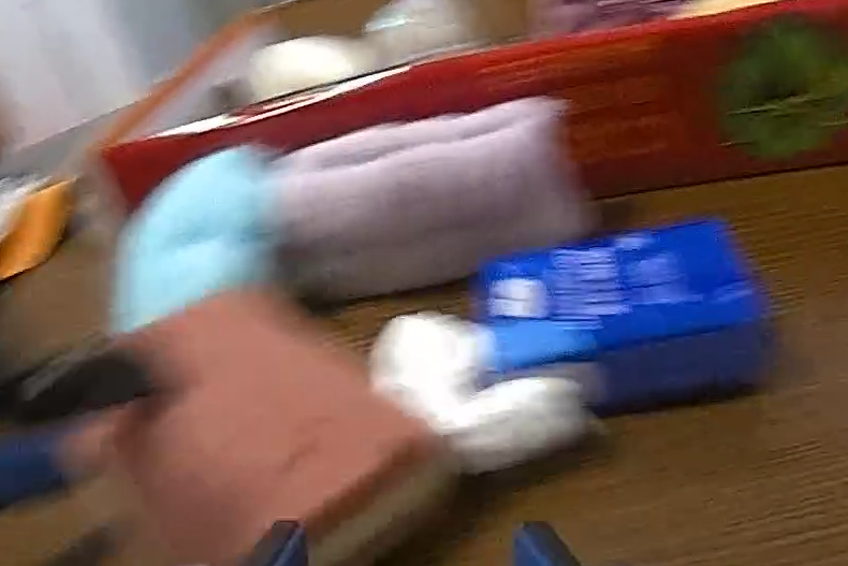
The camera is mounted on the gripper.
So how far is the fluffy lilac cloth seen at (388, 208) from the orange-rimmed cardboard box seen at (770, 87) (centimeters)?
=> ~14.1 cm
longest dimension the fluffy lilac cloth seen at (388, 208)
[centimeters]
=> ~10.2 cm
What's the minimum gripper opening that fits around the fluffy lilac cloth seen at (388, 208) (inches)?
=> ~2.2 in
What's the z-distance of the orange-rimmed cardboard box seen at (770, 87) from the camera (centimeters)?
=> ~24.9 cm
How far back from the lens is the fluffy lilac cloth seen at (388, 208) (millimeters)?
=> ~252 mm
